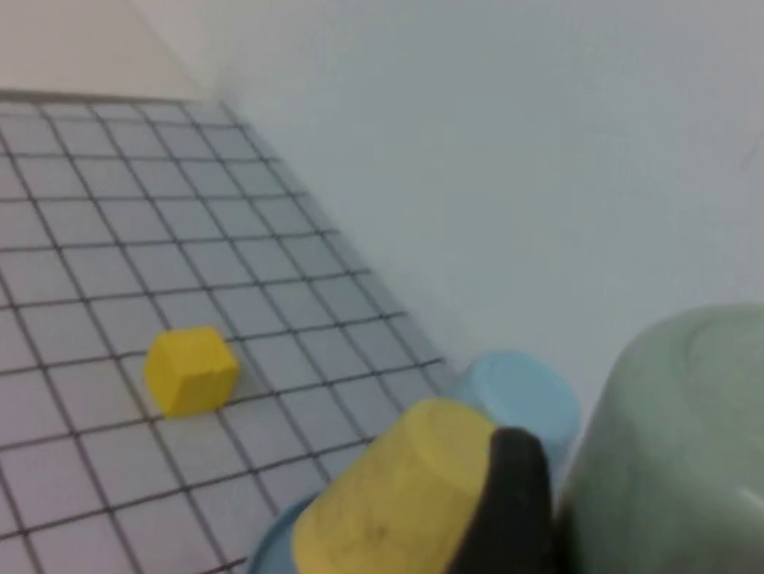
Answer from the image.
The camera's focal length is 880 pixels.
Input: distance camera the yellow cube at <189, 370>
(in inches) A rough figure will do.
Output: About 18 inches from the camera.
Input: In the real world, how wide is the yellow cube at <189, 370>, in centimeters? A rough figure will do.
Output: Just about 5 centimeters.
